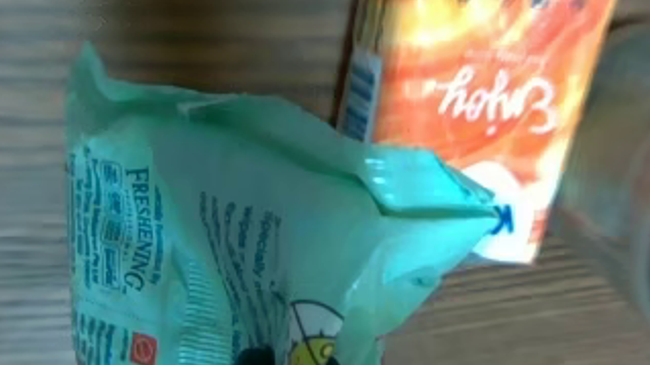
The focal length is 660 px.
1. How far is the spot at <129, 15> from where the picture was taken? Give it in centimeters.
The depth is 15.1 cm.
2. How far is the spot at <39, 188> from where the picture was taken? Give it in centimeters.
The depth is 16.4 cm.
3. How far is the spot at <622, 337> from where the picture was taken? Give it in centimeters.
The depth is 22.9 cm.
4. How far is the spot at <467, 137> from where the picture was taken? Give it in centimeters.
The depth is 15.0 cm.
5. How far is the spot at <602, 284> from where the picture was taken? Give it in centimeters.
The depth is 21.7 cm.
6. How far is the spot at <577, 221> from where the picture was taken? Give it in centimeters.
The depth is 15.9 cm.
